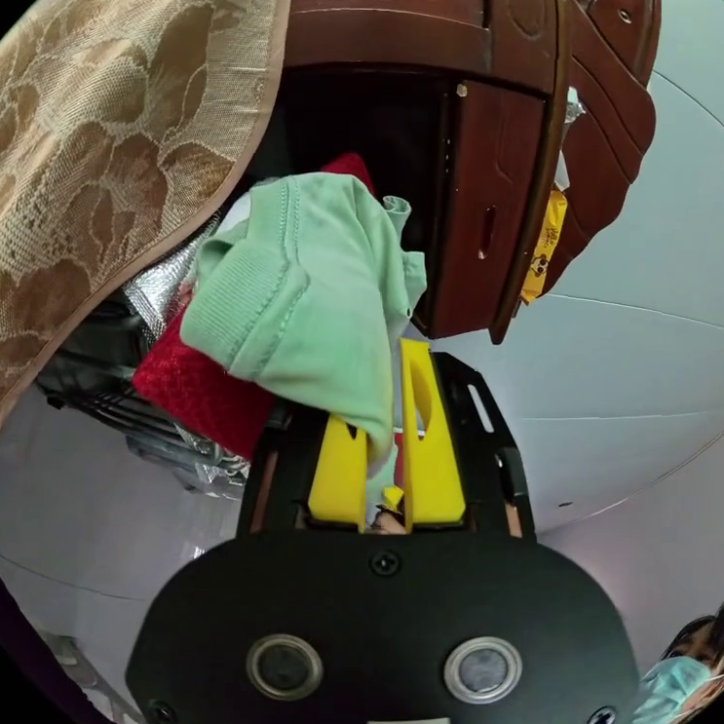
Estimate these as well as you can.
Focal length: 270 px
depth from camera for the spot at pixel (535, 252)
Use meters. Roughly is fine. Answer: 0.37 meters
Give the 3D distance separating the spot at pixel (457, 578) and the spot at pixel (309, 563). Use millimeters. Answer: 30 millimeters
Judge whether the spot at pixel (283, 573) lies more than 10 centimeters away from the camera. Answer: no
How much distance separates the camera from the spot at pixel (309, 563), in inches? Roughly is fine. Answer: 2 inches
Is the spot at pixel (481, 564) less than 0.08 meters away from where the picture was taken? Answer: yes
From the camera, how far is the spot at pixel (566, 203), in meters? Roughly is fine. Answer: 0.32 meters
